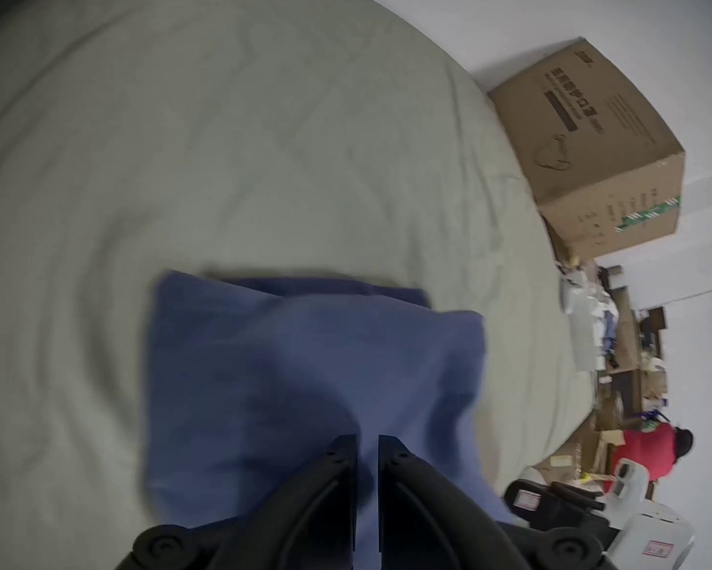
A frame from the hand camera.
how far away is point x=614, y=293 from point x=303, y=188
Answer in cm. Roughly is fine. 185
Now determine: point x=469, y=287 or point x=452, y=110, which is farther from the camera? point x=452, y=110
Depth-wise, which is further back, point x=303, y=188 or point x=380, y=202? point x=380, y=202
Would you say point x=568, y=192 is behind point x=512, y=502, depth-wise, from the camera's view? Yes.
